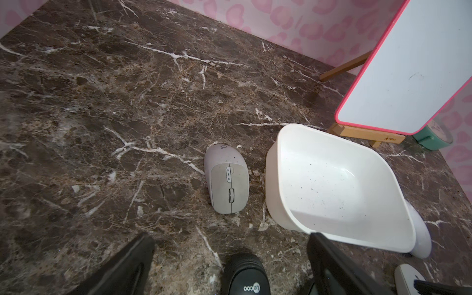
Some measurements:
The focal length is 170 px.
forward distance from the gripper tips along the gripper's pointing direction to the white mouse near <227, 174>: 0.132 metres
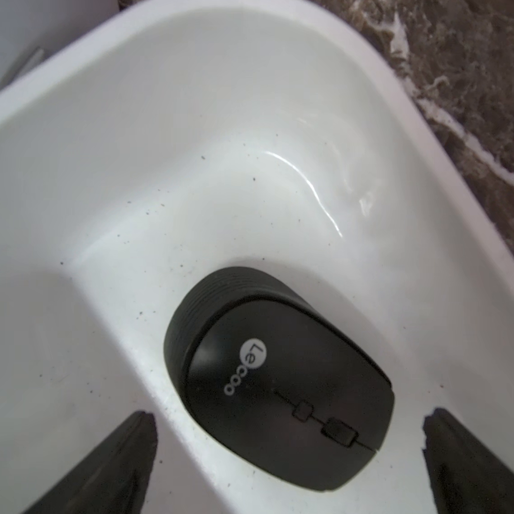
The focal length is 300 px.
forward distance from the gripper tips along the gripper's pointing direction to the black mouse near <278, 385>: 0.017 metres
